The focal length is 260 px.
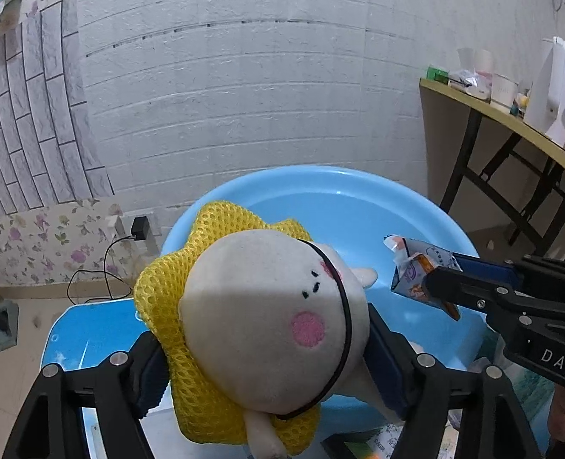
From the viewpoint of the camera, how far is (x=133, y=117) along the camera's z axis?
1.685 feet

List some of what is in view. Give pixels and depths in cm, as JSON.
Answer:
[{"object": "plush", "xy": [270, 318], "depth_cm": 7.4}]

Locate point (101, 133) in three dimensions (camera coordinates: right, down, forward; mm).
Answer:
(-453, -248, 510)

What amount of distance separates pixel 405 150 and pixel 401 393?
0.815 m

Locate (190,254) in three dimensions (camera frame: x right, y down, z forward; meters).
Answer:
(-0.036, 0.010, 0.097)

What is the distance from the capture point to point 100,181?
0.590 metres

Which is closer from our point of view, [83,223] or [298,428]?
[298,428]

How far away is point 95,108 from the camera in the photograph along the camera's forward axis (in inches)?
18.37

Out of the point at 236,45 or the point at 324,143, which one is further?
the point at 324,143

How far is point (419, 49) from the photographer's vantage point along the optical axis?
20.56 inches

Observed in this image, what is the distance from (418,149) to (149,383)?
88.6 cm

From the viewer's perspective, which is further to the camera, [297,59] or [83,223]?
[83,223]

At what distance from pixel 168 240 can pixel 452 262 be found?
7.86 inches

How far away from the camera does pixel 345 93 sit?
59.1 cm

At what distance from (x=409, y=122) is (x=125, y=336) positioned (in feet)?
2.715

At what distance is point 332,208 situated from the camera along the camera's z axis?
11.30 inches

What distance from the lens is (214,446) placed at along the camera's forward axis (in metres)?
0.141

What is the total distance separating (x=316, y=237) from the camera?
29.5cm
